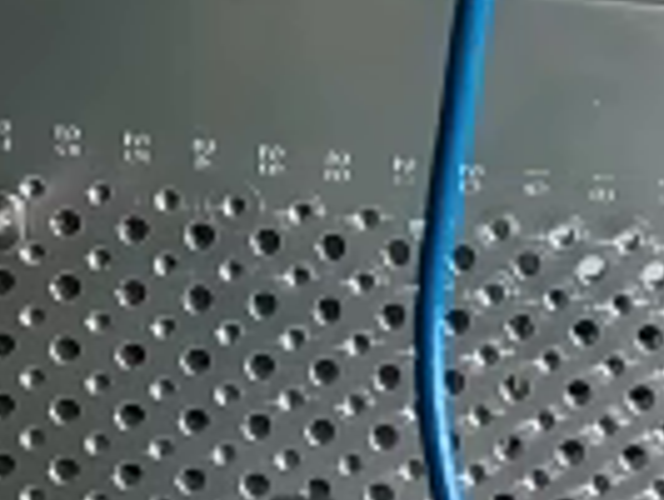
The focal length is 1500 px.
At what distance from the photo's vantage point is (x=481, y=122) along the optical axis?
44.8 cm

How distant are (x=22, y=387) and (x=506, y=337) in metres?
0.15

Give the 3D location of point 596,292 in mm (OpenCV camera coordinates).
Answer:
(81, 13, 456)

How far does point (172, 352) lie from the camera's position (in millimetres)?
473

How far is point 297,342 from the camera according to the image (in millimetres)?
471

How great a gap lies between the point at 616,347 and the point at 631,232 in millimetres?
36

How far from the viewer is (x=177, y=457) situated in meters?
0.48

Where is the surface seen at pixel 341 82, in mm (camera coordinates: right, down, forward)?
(3, -49, 449)

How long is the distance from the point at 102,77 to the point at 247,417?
0.367ft

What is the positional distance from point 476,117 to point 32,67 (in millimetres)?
130

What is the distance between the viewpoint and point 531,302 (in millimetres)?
459

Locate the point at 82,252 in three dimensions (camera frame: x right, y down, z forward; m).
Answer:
(-0.075, 0.001, 0.468)

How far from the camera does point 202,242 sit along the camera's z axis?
0.47 m

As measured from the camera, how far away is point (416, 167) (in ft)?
1.49

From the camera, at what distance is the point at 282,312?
467 mm

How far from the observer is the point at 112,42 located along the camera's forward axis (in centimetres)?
45.3

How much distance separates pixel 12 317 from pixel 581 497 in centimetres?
18.6

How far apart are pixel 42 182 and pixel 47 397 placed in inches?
2.65
